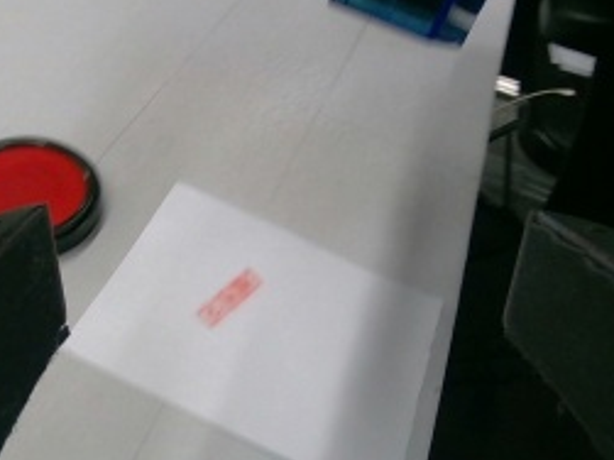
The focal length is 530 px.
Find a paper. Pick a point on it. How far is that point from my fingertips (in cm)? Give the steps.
Where the fingertips would meet: at (273, 261), depth: about 10.8 cm
Paper: at (240, 324), depth: about 24.0 cm
Ahead = object depth - fingertip depth = 24.0 - 10.8 = 13.2 cm
Right of the fingertips: about -0.9 cm
Down from the fingertips: about 2.3 cm
Total distance = sqrt(ahead^2 + right^2 + down^2) = sqrt(13.2^2 + (-0.9)^2 + 2.3^2) = 13.4 cm
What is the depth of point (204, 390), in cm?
22.0
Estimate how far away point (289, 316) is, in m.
0.247
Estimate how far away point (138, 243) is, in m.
0.255
